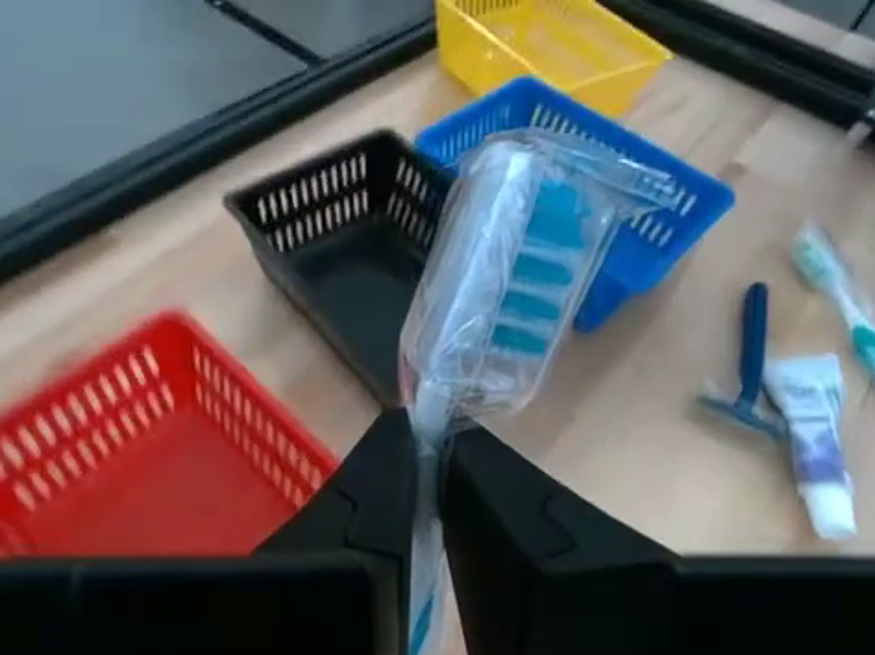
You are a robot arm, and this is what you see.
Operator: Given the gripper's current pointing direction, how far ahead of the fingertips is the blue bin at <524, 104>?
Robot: About 12.9 inches
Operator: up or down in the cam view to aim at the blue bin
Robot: Up
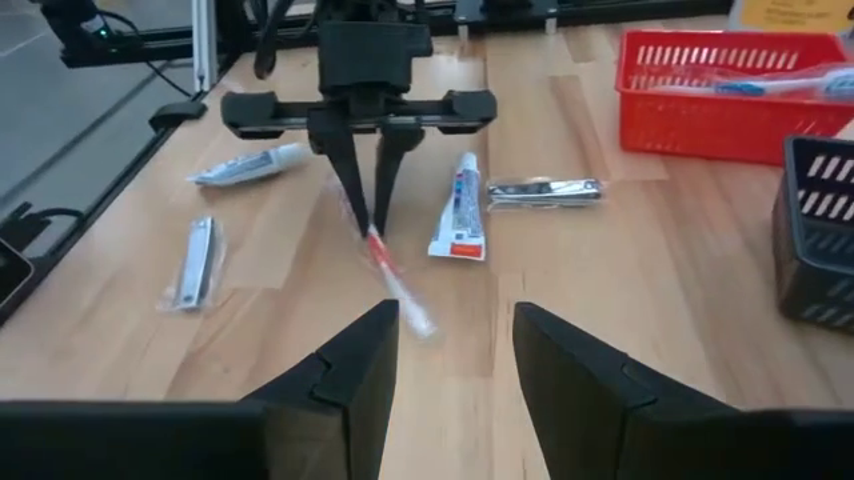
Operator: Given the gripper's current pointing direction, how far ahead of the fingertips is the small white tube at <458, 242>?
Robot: About 6.8 inches
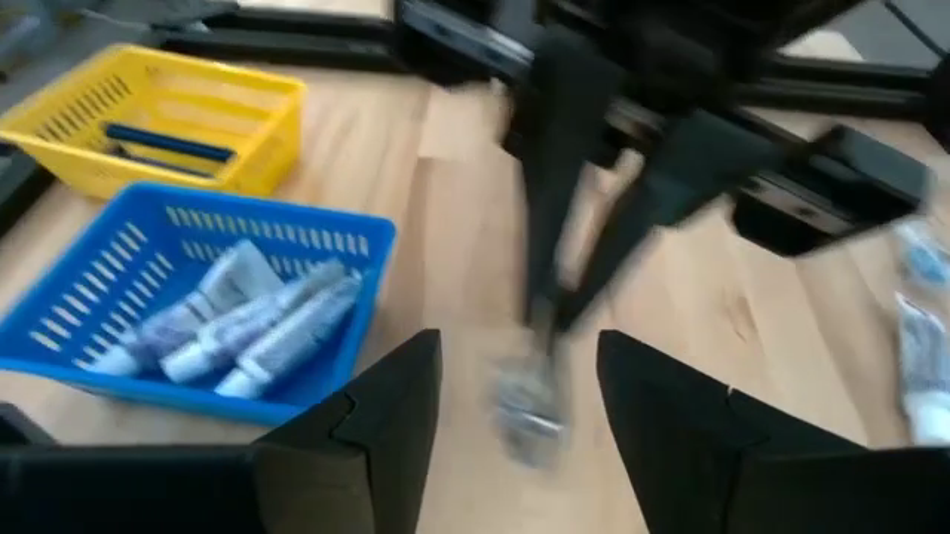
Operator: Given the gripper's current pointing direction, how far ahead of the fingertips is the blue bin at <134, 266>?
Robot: About 5.9 inches
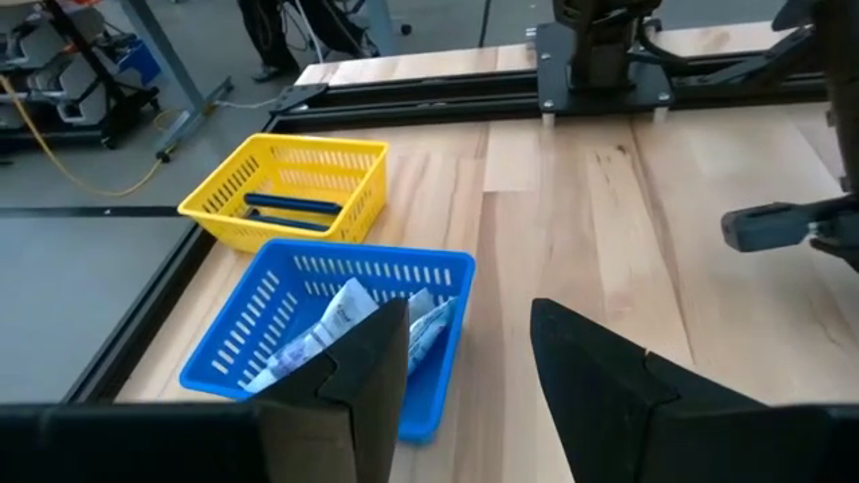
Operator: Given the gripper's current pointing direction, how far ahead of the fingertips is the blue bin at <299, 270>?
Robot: About 7.8 inches
